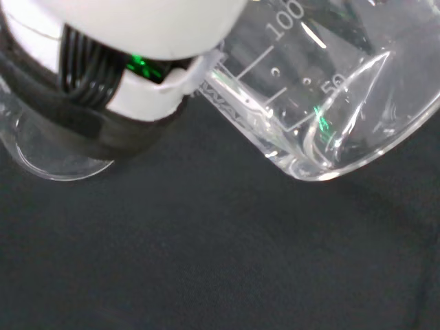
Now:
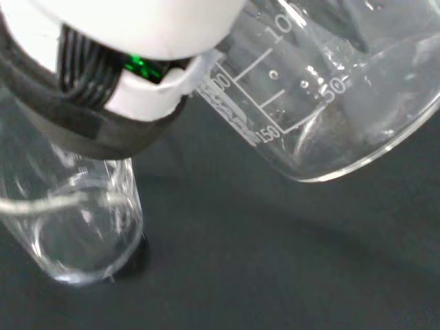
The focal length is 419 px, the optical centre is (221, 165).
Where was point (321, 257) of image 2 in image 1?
[309, 189]
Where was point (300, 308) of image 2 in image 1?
[283, 235]
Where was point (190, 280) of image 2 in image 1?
[173, 196]
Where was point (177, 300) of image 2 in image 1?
[158, 214]
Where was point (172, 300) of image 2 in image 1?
[153, 214]
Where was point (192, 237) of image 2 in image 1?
[178, 155]
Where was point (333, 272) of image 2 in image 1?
[320, 205]
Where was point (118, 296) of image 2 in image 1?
[95, 204]
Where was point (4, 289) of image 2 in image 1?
out of view
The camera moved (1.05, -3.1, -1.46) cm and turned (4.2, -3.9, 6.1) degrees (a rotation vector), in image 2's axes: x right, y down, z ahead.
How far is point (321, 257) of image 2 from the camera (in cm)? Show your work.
In image 1: (309, 189)
Lens distortion: small
Corrected for the turn = (309, 189) rotated by (-4.2, 3.9, -6.1) degrees = (344, 209)
Parallax in y = 209 − 257 = -48 px
Pixels from centre = 209 − 165 = 44 px
Depth = (focal length × move down − pixels from centre × move ahead) ÷ parallax = (419 × (-3.1) − 44 × (-1.46)) ÷ (-48) = (-1298.9 − (-64.24)) ÷ (-48) = -1234.66 ÷ (-48) = 25.7 cm
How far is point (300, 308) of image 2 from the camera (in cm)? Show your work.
In image 1: (283, 235)
Lens distortion: small
Corrected for the turn = (283, 235) rotated by (-4.2, 3.9, -6.1) degrees = (323, 259)
Parallax in y = 259 − 308 = -49 px
Pixels from centre = 259 − 165 = 94 px
Depth = (focal length × move down − pixels from centre × move ahead) ÷ parallax = (419 × (-3.1) − 94 × (-1.46)) ÷ (-49) = (-1298.9 − (-137.24)) ÷ (-49) = -1161.66 ÷ (-49) = 23.7 cm
